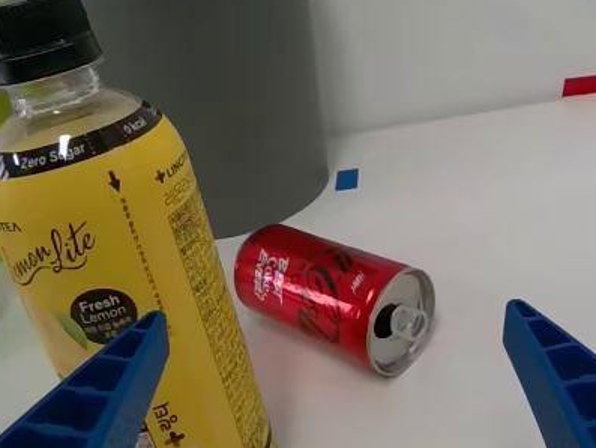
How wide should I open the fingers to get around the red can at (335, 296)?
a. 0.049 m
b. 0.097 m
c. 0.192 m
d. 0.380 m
a. 0.049 m

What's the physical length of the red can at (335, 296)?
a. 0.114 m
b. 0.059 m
a. 0.114 m

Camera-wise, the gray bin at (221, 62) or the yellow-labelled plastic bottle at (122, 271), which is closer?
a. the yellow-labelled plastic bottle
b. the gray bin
a. the yellow-labelled plastic bottle

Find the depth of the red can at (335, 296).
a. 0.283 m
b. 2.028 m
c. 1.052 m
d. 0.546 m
a. 0.283 m

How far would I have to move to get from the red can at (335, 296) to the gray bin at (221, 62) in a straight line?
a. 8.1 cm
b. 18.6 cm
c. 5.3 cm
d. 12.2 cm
b. 18.6 cm

